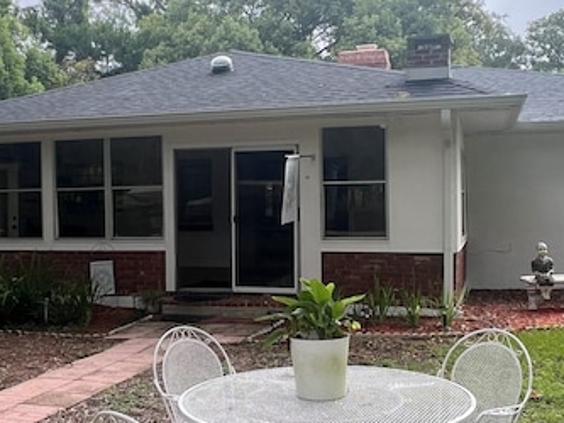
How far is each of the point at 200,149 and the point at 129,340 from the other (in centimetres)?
295

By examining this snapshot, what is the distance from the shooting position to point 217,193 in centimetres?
1175

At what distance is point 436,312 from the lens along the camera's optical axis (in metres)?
8.56

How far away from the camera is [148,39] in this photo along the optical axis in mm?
30787

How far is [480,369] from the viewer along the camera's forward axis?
3853 mm

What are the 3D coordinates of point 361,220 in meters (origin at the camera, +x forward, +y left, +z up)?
(9.11, -0.99, -0.11)

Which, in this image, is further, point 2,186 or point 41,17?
point 41,17

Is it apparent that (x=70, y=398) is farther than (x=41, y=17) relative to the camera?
No

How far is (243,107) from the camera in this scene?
8889 mm

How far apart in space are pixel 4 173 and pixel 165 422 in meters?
6.71

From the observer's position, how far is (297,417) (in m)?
2.88

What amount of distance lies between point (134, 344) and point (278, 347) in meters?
1.57

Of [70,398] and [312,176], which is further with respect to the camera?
[312,176]

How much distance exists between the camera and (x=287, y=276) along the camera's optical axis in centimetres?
975

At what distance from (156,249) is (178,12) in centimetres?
2365

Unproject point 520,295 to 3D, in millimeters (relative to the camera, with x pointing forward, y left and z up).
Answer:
(10993, -3544, -1246)

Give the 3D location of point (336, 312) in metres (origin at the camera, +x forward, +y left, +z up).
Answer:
(3.08, -0.23, -0.43)

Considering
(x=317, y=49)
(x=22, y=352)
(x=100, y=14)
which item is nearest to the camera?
(x=22, y=352)

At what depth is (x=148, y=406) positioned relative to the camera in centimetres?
531

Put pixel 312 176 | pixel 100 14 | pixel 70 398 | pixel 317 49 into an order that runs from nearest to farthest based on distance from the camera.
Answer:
pixel 70 398 < pixel 312 176 < pixel 317 49 < pixel 100 14

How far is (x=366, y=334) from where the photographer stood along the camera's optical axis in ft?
25.7

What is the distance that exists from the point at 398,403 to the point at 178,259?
8.03m

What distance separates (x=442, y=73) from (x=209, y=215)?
15.2 ft
